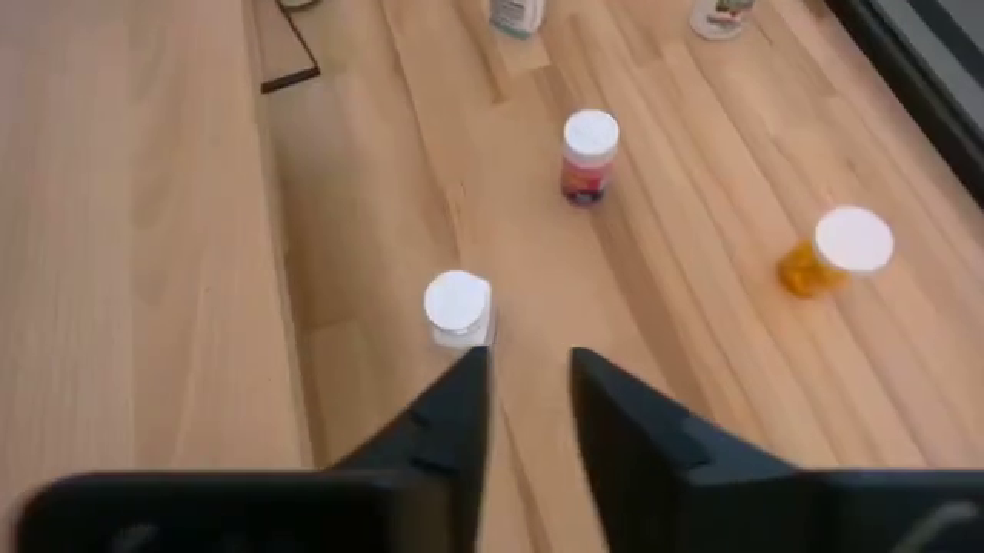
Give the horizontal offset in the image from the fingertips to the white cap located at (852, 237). right: 8.6 in
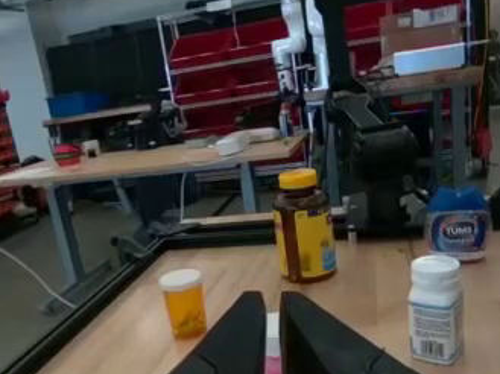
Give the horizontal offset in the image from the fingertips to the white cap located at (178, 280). left: 2.8 in
